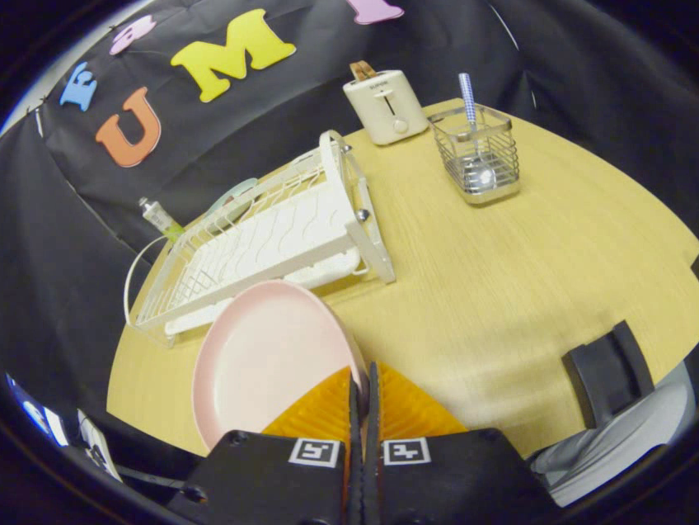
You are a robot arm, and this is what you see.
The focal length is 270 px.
[request] How far from the camera would you say the white dish rack at (269, 235) is, in inches?
[reply] 17.2
[request] Of the spot at (186, 219) and the spot at (434, 182), which has the smaller depth?
[reply] spot at (434, 182)
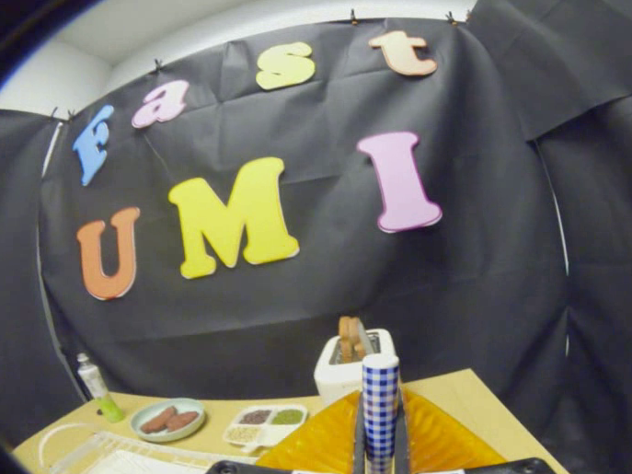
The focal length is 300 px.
[request] How far from the camera would you say the spot at (476, 364) is, in inches?
[reply] 24.7
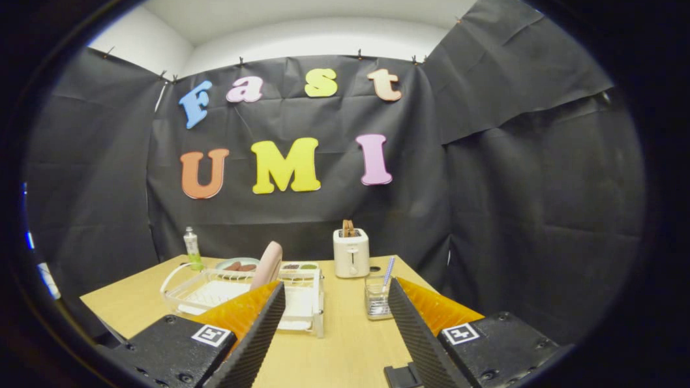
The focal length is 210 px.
[request] How far from the camera would you say the bench at (338, 345) is, in inches?
[reply] 11.9
